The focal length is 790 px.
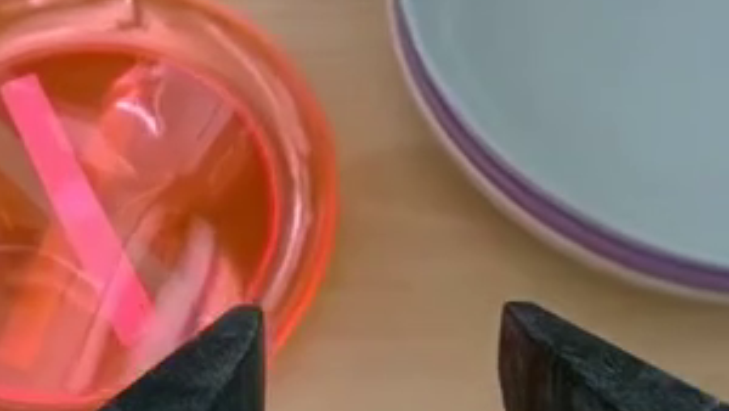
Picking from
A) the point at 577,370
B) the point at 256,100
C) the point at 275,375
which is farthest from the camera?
the point at 256,100

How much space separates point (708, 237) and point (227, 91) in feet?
0.505

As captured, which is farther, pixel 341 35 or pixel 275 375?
pixel 341 35

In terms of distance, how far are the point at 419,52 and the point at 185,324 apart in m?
0.103

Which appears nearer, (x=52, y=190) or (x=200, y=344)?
(x=200, y=344)

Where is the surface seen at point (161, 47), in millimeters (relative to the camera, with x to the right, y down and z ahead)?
(-69, -53, 263)

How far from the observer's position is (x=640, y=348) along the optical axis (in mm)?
252

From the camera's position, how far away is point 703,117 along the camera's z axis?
260mm

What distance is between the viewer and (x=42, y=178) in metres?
0.240

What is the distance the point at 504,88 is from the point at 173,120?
106 millimetres

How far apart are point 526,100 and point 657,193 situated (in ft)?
0.156

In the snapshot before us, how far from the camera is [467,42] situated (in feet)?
0.823

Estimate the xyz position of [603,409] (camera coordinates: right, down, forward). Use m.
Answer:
(0.023, 0.019, 0.076)

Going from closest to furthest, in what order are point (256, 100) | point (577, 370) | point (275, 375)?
point (577, 370)
point (275, 375)
point (256, 100)

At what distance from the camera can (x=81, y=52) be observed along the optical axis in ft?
0.847

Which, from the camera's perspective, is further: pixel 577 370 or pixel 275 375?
pixel 275 375

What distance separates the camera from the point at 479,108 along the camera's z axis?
0.235 m

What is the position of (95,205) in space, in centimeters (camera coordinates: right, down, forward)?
(-8.3, 0.0, 23.9)

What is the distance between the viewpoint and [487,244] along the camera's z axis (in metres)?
0.259

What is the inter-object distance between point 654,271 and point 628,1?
0.109 m

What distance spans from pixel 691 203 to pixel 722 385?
0.060 m

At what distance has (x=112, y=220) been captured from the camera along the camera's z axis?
238 millimetres

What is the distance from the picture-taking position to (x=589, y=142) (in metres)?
0.247
